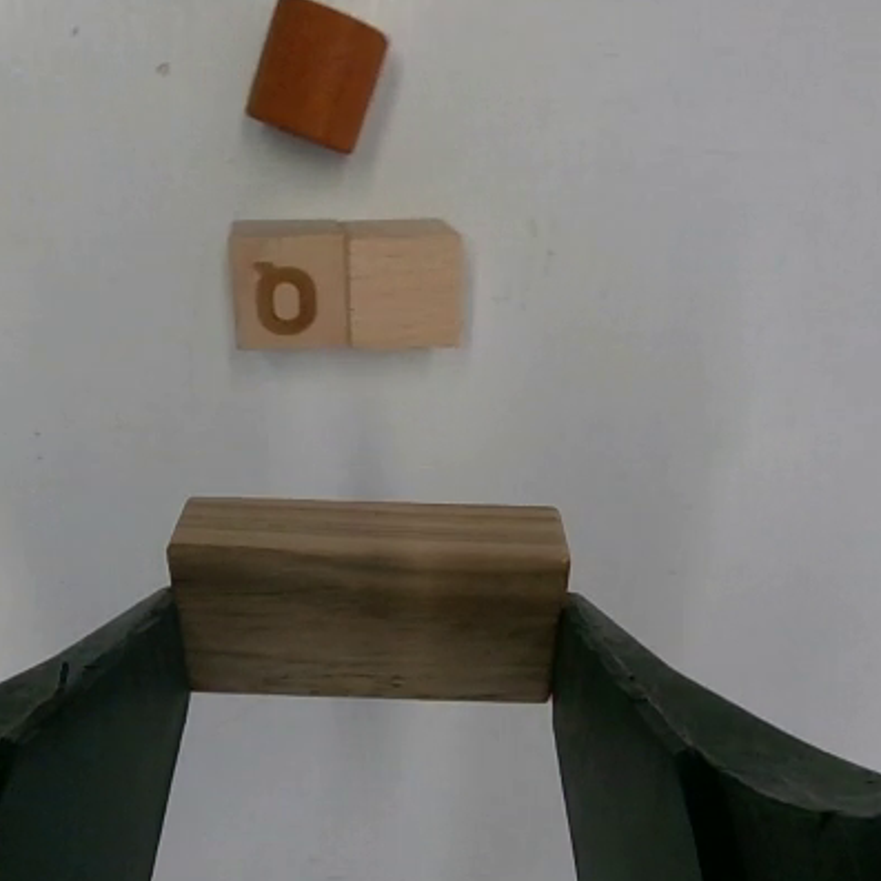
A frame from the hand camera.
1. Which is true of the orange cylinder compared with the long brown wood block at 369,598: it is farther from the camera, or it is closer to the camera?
farther
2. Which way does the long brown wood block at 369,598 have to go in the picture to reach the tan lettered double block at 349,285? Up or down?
up
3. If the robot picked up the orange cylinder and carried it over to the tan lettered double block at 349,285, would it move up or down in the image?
down
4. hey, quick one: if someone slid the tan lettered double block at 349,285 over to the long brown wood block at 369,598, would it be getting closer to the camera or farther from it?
closer
